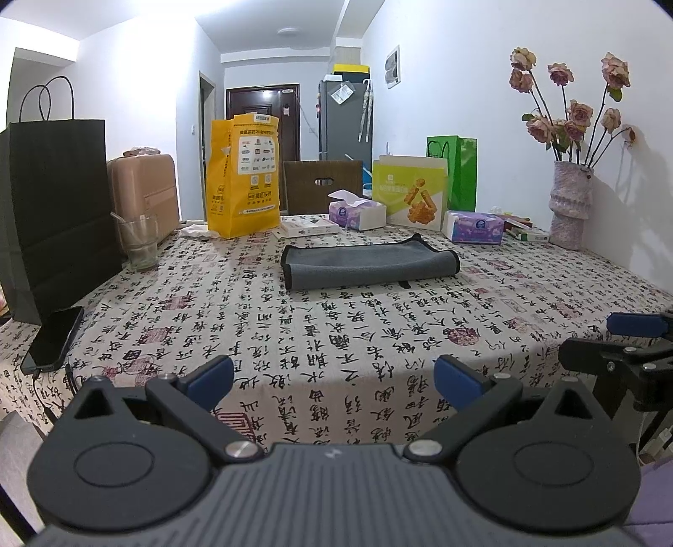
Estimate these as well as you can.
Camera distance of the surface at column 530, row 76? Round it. roughly 59 centimeters
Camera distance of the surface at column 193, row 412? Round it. roughly 7 centimeters
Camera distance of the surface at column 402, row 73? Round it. roughly 208 centimeters
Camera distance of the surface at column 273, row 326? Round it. roughly 38 centimeters
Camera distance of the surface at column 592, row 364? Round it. roughly 13 centimeters
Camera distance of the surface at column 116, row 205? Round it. roughly 56 centimeters
